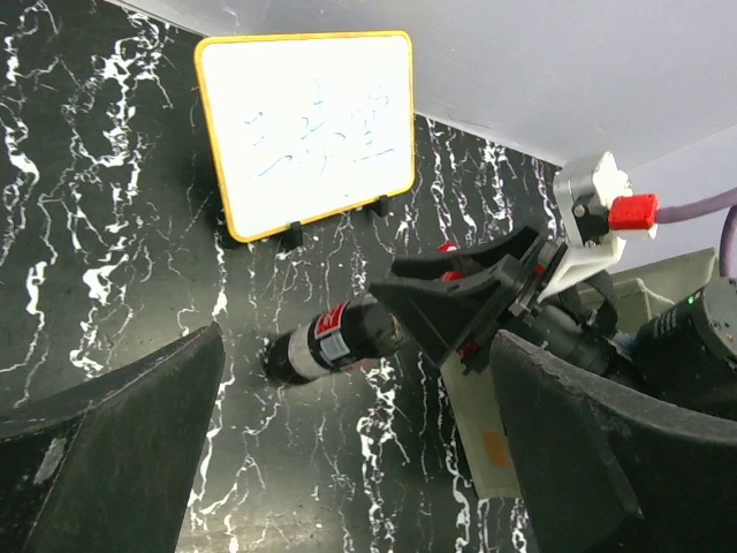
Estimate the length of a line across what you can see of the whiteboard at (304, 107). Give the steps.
True size ≈ 20.9 cm
Edge pixels: (302, 35), (308, 222)
Apparent size = √((308 − 302)² + (222 − 35)²) = 187 px
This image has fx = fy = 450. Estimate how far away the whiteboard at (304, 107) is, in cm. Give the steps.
Depth = focal length × true size / apparent size = 450 × 20.9 / 187 = 50.3 cm
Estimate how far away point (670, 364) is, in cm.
23.3
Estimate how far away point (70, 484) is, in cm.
7.4
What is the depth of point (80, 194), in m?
0.468
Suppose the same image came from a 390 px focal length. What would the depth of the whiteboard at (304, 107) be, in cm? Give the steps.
Depth = focal length × true size / apparent size = 390 × 20.9 / 187 = 43.6 cm
